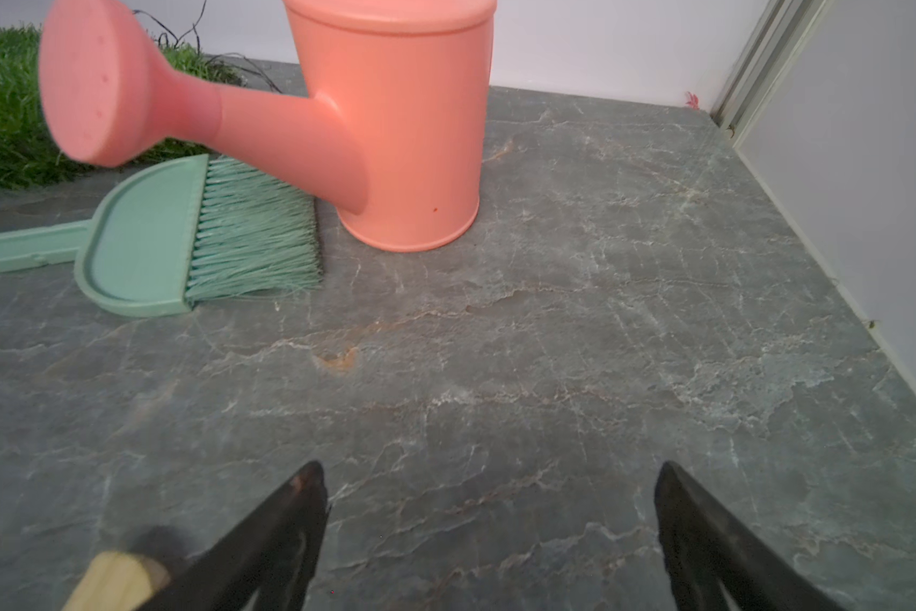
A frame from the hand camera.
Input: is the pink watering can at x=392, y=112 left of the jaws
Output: yes
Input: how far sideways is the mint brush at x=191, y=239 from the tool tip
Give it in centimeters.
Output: 16.5 centimeters left
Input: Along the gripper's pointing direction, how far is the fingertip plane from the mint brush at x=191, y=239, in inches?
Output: 4.9 inches
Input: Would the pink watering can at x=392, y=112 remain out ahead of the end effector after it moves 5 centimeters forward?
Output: yes
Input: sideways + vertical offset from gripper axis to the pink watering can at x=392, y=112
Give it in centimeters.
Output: 4.2 centimeters left, then 7.9 centimeters up
